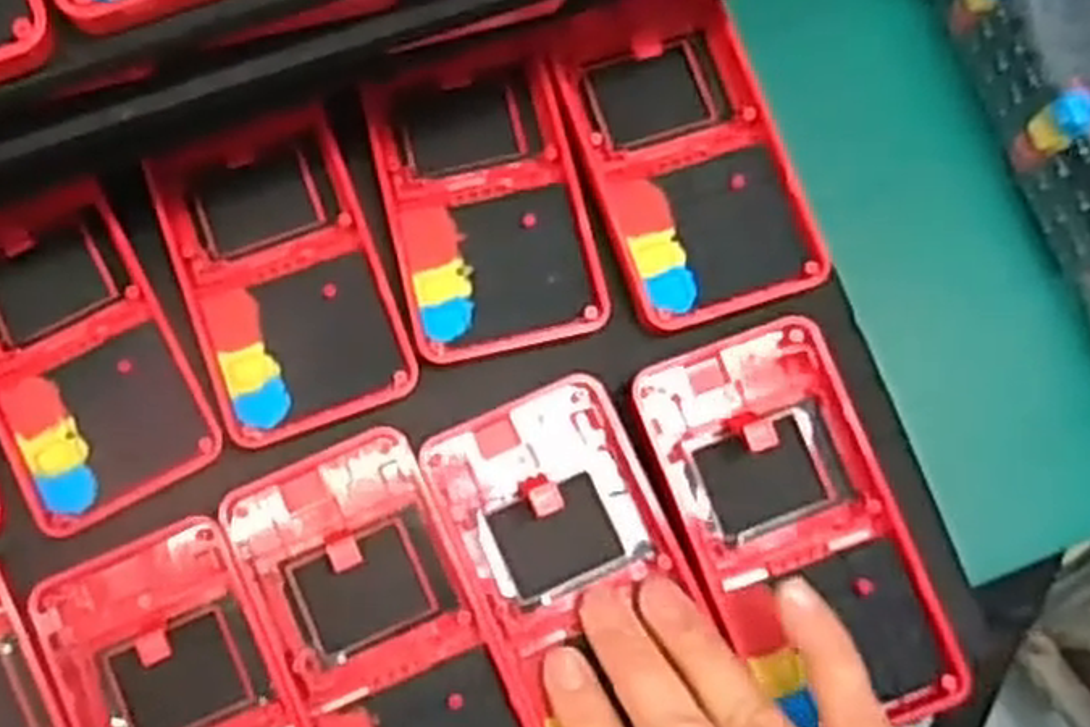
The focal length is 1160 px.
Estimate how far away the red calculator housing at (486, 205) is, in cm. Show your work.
Endpoints: (450, 60), (520, 351)
Physical size ≈ 9.6 cm
Size in pixels = √((520 - 450)² + (351 - 60)²) = 299 px
Distance = focal length · physical size / size in pixels = 1160 · 9.6 / 299 = 37.2 cm
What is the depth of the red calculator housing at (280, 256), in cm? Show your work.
Endpoints: (229, 133), (328, 427)
Physical size ≈ 10.0 cm
Size in pixels = √((328 - 229)² + (427 - 133)²) = 310 px
Distance = focal length · physical size / size in pixels = 1160 · 10.0 / 310 = 37.4 cm
